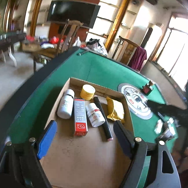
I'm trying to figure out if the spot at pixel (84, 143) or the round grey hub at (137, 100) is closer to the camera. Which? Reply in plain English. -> Should be the spot at pixel (84, 143).
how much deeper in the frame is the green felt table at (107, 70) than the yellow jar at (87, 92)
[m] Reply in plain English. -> About 0.243 metres further away.
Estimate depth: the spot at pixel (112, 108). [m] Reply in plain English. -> 0.255 metres from the camera.
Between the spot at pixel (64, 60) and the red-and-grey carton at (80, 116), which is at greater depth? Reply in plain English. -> The spot at pixel (64, 60) lies farther out.
